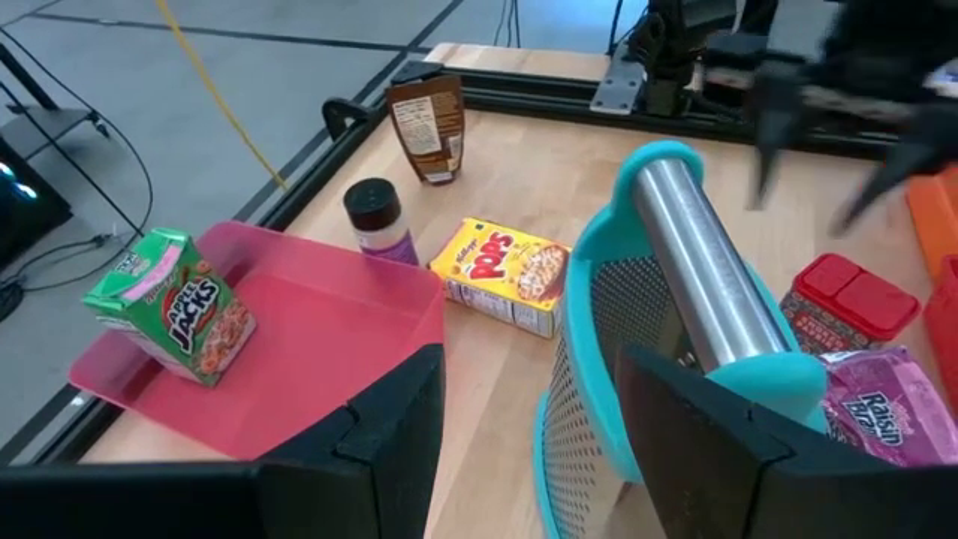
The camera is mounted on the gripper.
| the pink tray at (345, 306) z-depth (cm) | 46.6 |
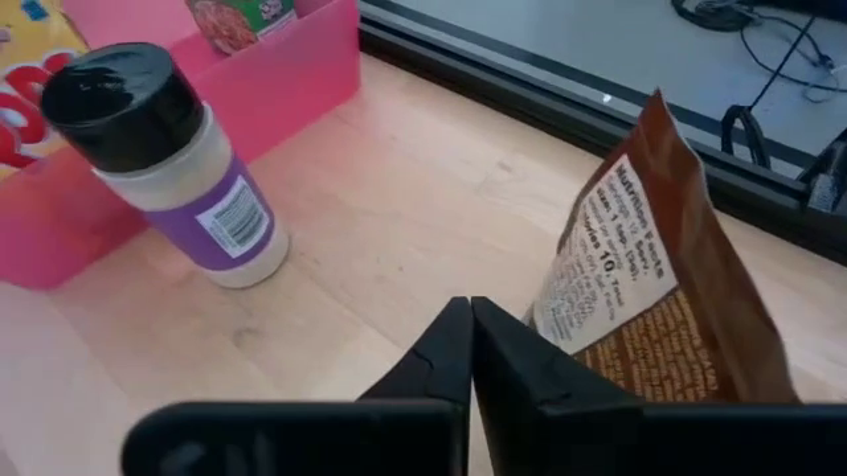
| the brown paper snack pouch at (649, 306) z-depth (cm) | 10.1 |
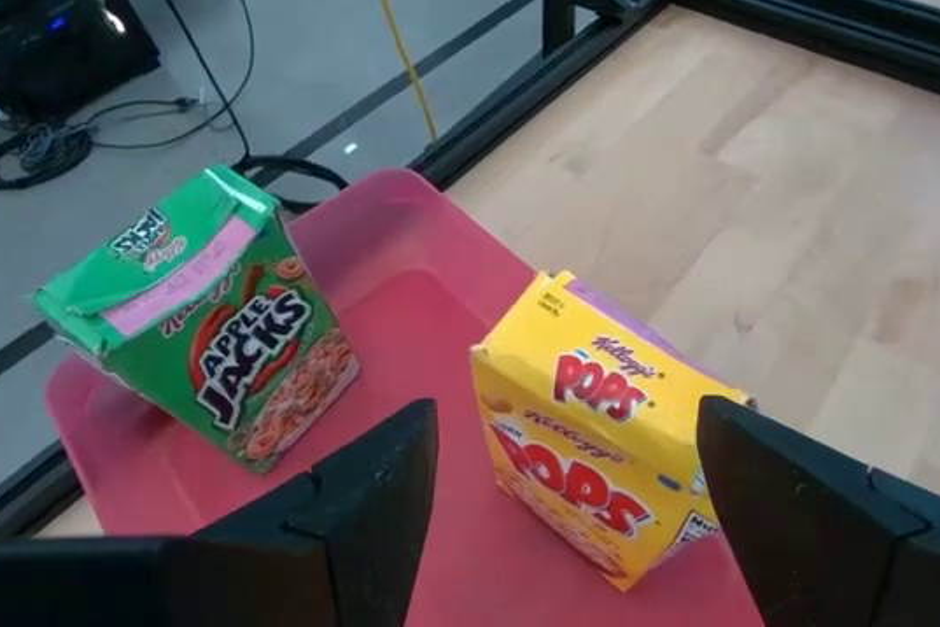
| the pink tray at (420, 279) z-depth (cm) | 32.5 |
